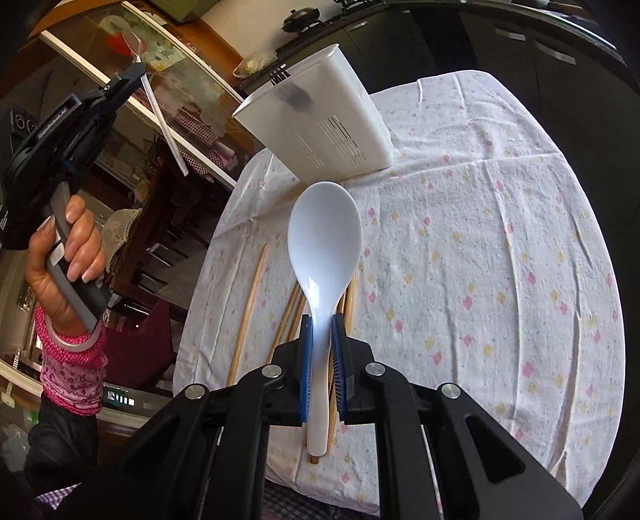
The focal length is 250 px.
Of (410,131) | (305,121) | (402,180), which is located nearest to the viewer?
(305,121)

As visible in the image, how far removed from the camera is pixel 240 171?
1.302 m

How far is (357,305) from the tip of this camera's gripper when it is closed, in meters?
0.103

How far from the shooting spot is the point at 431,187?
0.758 ft

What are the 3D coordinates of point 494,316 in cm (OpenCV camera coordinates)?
(13.4, 4.0, 14.9)

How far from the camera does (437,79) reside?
0.313m

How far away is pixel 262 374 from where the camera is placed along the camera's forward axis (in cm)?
7.4

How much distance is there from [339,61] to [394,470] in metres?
0.278

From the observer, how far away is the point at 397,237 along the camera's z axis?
0.765 ft

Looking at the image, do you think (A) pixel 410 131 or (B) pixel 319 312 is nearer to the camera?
(B) pixel 319 312

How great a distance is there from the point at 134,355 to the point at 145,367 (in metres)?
0.150

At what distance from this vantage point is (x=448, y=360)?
0.157 meters

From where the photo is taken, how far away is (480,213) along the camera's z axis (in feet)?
0.620

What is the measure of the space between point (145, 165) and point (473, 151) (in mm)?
2852

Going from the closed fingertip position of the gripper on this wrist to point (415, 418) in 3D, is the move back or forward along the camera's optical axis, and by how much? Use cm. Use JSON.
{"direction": "back", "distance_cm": 7.7}

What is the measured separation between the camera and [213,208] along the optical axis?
1.922m

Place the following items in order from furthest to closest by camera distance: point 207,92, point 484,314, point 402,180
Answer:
point 207,92 > point 402,180 > point 484,314

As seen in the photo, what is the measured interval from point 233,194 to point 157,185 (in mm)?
1794

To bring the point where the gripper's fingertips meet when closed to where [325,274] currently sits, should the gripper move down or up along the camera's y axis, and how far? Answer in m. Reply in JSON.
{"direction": "up", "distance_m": 0.031}

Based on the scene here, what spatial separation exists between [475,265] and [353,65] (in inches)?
70.97

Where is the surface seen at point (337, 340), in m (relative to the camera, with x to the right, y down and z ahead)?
(0.007, 0.030, 0.093)

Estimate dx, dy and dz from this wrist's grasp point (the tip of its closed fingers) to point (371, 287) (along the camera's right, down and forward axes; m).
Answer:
(0.048, -0.015, 0.096)

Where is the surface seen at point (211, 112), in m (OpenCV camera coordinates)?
(-0.647, -0.921, 1.185)

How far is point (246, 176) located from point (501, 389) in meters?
0.584

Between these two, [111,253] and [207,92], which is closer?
[207,92]

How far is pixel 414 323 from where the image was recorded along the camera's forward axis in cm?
18.7

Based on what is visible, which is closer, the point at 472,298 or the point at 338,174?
the point at 472,298
